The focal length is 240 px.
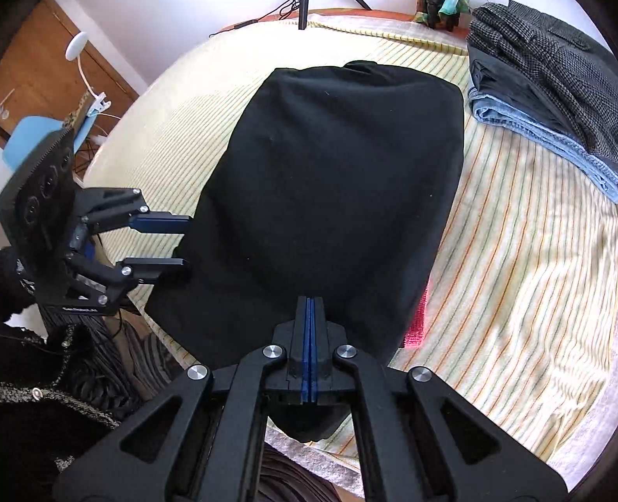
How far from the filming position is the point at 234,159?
0.582ft

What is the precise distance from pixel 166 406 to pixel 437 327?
140mm

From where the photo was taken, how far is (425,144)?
0.455ft

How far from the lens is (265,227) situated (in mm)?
159

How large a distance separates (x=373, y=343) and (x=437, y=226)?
3.06 inches

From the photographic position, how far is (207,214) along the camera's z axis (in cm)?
18.2

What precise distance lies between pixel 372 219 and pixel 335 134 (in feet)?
0.24

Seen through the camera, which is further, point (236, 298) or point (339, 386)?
point (236, 298)

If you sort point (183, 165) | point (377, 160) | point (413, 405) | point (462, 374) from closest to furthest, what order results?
1. point (413, 405)
2. point (462, 374)
3. point (377, 160)
4. point (183, 165)

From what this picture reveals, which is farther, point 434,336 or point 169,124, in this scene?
point 169,124

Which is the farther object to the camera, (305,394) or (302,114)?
(302,114)

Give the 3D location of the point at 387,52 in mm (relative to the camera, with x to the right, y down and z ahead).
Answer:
(100, -251, 208)

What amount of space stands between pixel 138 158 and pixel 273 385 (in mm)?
353

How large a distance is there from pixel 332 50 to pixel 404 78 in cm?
14.8

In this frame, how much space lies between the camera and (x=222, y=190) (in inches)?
6.95

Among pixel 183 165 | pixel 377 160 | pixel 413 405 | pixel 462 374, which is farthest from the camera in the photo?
pixel 183 165

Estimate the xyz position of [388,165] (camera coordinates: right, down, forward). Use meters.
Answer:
(0.053, -0.057, 0.145)

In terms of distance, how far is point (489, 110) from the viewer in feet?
0.47

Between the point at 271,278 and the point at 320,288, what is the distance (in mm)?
34

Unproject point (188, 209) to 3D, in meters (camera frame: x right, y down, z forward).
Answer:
(-0.110, -0.037, 0.194)

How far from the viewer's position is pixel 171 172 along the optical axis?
22.0 cm

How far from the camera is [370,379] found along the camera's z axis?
6.2 cm

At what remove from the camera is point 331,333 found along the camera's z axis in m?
0.09
